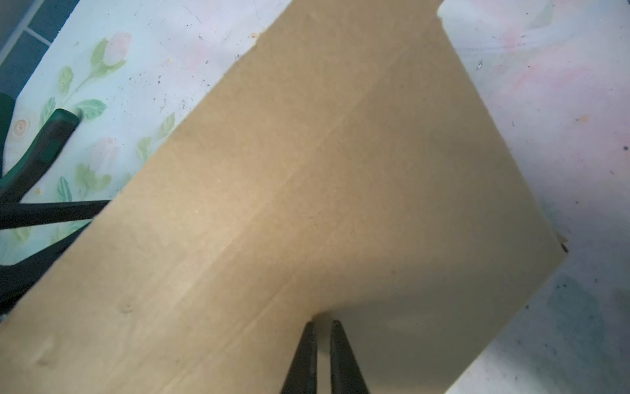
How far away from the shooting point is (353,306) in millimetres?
102

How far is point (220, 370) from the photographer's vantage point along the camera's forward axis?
0.099 metres

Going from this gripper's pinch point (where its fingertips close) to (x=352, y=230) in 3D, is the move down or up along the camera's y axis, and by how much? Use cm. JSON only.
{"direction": "up", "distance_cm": 4.0}

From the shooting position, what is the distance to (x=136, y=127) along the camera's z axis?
0.250m

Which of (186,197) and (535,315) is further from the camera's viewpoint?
(535,315)

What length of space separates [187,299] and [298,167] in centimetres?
6.7

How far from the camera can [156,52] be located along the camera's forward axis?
0.264 metres

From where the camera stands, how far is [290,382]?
6.4cm

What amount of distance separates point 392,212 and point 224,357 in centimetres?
9.6

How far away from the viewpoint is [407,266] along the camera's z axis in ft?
0.339

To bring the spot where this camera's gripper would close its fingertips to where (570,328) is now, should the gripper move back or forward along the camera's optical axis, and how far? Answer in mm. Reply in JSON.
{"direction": "forward", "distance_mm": 58}

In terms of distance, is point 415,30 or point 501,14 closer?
point 415,30

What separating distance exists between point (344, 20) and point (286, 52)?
2.5 cm

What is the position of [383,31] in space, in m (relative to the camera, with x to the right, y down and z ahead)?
(0.025, -0.064, 0.088)

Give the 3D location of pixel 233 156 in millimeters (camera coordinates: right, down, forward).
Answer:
(-32, -17, 83)

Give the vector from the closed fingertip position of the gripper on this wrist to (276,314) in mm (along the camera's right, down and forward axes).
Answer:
(-19, -6, 4)

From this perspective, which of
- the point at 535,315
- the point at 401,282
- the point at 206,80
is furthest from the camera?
the point at 206,80

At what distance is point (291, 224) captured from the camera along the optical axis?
0.092m

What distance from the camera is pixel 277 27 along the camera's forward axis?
0.257 feet

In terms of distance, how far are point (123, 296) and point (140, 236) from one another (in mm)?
23

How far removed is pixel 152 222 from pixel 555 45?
1.006 ft

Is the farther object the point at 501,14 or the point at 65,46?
the point at 65,46

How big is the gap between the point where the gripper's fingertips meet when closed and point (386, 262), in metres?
0.041

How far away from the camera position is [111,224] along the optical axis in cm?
8.0

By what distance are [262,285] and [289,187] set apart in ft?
0.134

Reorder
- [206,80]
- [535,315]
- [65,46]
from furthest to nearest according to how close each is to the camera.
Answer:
[65,46] → [206,80] → [535,315]

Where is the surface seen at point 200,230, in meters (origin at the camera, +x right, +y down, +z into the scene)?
(-0.047, 0.009, 0.086)
